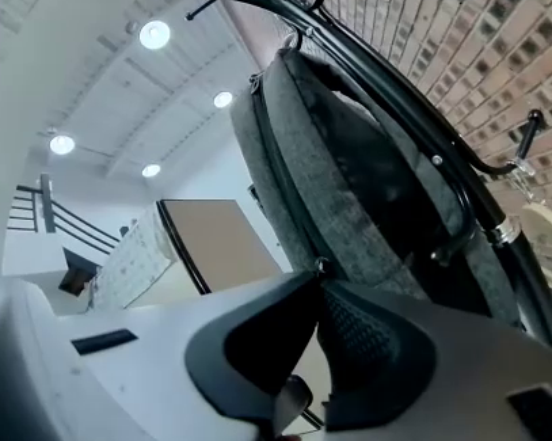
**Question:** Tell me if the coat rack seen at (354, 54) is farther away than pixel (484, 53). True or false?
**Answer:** false

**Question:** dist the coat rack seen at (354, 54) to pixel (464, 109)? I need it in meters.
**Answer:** 0.646

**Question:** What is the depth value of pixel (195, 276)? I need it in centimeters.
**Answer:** 115.1

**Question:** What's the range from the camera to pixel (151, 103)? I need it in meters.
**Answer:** 4.080

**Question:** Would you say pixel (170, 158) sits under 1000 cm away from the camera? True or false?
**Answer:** true

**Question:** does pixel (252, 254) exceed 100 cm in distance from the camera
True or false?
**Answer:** true

